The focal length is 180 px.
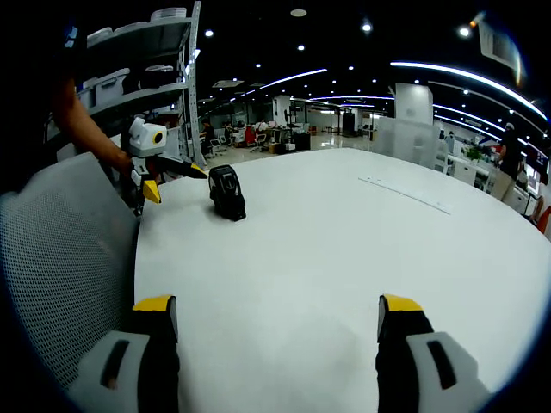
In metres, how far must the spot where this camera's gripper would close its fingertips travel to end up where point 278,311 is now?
0.050

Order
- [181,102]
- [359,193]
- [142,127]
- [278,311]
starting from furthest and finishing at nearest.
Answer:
[181,102], [359,193], [142,127], [278,311]

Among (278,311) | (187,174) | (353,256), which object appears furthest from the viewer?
(187,174)

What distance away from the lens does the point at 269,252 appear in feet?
0.789

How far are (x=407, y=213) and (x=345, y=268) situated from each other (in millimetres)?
229

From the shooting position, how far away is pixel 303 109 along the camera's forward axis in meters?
5.293

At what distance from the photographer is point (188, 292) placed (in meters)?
0.177

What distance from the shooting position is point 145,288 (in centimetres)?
17.1

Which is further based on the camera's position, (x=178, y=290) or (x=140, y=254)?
(x=140, y=254)

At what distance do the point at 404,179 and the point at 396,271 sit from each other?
47.7 cm

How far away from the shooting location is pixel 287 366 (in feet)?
0.355

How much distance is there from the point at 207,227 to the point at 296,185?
0.835ft

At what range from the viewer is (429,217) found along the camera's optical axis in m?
0.297

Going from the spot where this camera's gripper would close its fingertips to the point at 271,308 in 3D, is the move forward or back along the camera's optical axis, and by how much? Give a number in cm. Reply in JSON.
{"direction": "forward", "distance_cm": 3.8}

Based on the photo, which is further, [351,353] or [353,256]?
[353,256]

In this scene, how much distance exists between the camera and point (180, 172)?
34.1 centimetres

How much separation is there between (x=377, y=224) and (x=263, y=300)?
234 millimetres

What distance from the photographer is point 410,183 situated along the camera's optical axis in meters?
0.483

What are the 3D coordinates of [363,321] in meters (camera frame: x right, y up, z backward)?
(0.082, -0.105, -0.140)

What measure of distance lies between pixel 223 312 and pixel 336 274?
0.134 meters

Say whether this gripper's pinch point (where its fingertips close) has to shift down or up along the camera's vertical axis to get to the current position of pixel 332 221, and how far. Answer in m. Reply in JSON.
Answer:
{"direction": "up", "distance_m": 0.046}

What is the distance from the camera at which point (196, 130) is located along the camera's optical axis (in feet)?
3.097

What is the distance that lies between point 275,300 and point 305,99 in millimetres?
6491

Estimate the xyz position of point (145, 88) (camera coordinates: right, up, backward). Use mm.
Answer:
(-738, 689, -620)

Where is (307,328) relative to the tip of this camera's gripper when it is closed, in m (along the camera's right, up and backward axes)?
(0.022, -0.045, -0.016)

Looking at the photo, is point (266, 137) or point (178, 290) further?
point (266, 137)

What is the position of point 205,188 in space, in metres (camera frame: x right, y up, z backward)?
(-0.205, 0.066, -0.475)
